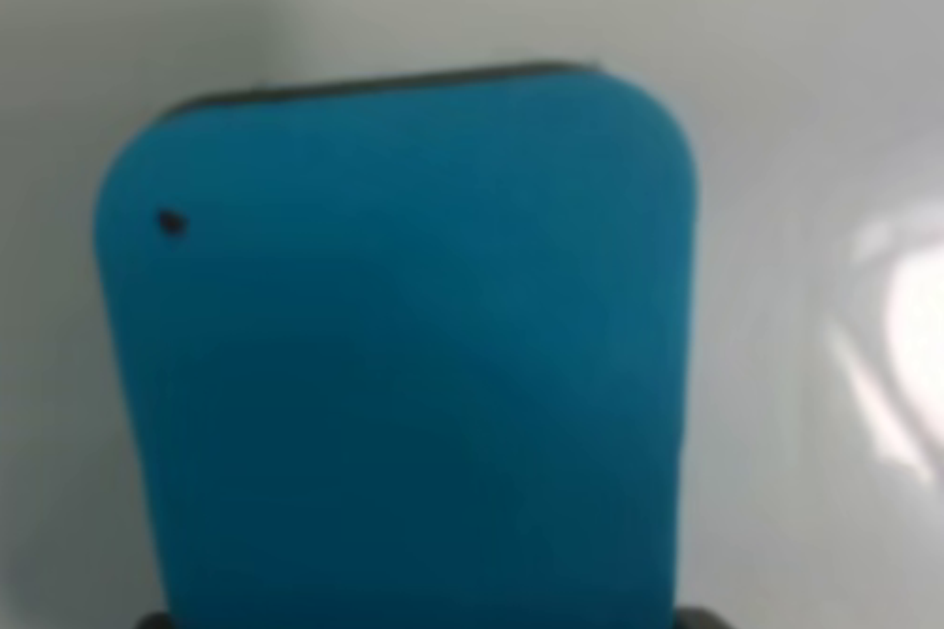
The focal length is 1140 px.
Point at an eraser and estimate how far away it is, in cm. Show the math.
Position in the image: (400, 492)
Edges: (146, 478), (677, 478)
Size in pixels = 677 − 146 = 531 px
Real size ≈ 4.7 cm
Depth = focal length × real size / size in pixels = 1140 × 4.7 / 531 = 10.1 cm
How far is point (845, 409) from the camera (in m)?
0.14
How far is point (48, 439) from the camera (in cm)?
14.5
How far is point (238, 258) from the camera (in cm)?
9.4
